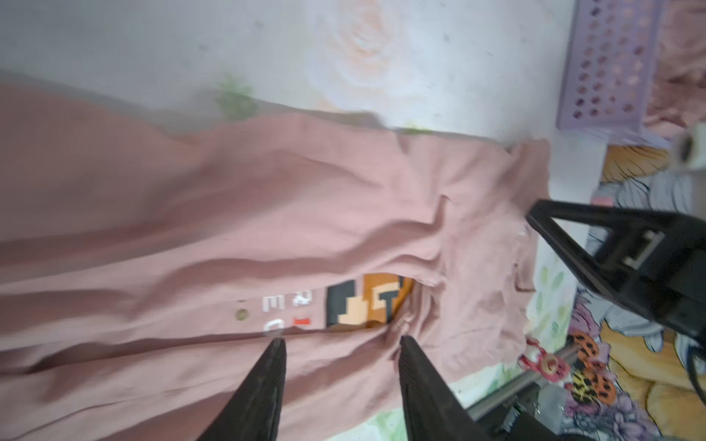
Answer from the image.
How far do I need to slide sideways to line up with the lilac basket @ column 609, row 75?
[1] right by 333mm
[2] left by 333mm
[1] right by 333mm
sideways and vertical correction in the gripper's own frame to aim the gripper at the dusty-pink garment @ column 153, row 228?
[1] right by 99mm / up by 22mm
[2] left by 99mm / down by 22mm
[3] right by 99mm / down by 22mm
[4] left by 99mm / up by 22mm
[4] left by 99mm / up by 22mm
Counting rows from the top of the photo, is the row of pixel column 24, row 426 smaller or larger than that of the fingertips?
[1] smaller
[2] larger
[2] larger
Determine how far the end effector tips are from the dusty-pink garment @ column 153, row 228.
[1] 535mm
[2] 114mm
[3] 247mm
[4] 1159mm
[2] 114mm
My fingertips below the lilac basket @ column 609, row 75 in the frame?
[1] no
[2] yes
[2] yes
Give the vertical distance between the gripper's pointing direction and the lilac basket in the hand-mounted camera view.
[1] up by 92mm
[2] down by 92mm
[1] up by 92mm
